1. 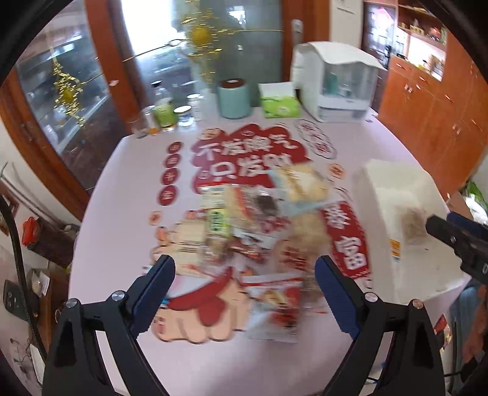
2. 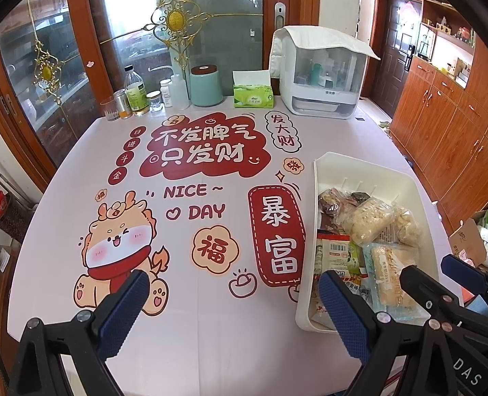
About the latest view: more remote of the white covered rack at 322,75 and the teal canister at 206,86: the teal canister
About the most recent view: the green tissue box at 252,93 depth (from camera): 61.5 cm
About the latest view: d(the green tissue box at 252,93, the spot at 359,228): 51.6 cm
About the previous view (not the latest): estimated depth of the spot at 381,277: 23.7 cm
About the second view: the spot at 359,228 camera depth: 30.0 cm
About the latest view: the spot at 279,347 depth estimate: 24.2 cm
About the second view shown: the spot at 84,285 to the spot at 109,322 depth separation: 22.7 cm
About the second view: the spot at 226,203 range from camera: 40.4 cm
